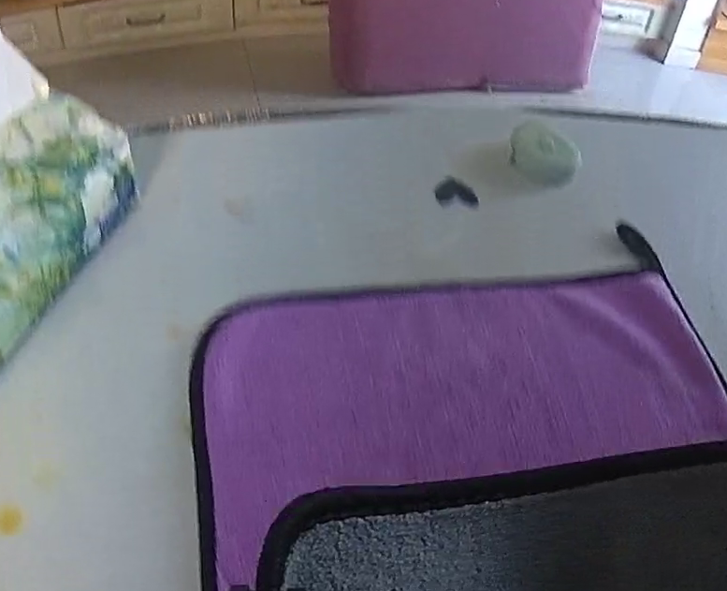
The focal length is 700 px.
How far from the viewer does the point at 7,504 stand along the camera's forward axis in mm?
275

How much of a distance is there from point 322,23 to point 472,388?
1.817 meters

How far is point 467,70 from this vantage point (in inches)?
71.83

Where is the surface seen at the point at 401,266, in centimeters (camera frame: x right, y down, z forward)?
(2.2, -1.7, 39.3)

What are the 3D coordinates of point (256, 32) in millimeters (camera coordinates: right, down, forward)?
(-282, -775, 1918)

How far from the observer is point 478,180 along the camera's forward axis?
1.480ft

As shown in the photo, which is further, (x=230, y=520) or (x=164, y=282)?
(x=164, y=282)

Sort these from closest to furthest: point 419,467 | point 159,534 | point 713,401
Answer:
point 159,534, point 419,467, point 713,401

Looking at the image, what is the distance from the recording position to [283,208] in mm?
414

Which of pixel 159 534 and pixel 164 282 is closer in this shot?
pixel 159 534

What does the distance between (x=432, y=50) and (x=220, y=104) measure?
0.562 metres

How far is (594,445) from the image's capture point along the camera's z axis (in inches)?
12.82

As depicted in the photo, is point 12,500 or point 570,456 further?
point 570,456

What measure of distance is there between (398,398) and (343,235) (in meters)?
0.114

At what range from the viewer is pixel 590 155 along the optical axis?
1.604 feet

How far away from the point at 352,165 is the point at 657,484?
0.307 m

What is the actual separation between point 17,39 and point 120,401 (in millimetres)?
1813

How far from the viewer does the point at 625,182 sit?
0.475 m

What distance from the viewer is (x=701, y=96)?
84.05 inches

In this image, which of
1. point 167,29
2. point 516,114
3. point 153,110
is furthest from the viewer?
point 167,29

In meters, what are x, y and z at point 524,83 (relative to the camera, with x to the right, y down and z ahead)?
(0.464, -0.614, 1.902)

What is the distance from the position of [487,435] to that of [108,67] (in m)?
1.806

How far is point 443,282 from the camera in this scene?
389 mm
